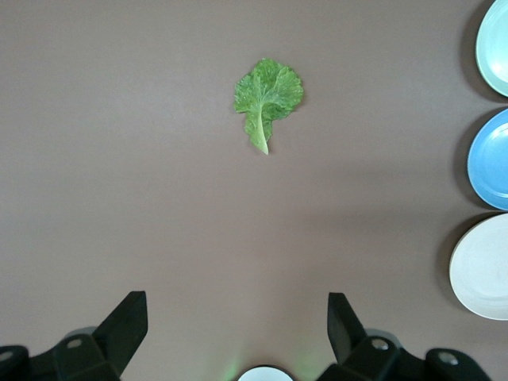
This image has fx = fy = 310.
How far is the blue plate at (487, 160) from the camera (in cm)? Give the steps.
Real size ≈ 15.0 cm
Edges: (487, 122), (487, 202)
Size in pixels = 202 - 122 = 80 px
Distance = focal length · real size / size in pixels = 310 · 15.0 / 80 = 58.1 cm
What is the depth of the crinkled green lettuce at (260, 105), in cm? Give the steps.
Real size ≈ 13.7 cm
Edges: (245, 130), (285, 66)
Size in pixels = √((285 - 245)² + (130 - 66)²) = 75 px
Distance = focal length · real size / size in pixels = 310 · 13.7 / 75 = 56.6 cm
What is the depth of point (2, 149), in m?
0.644
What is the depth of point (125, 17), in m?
0.576
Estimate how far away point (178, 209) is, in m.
0.644
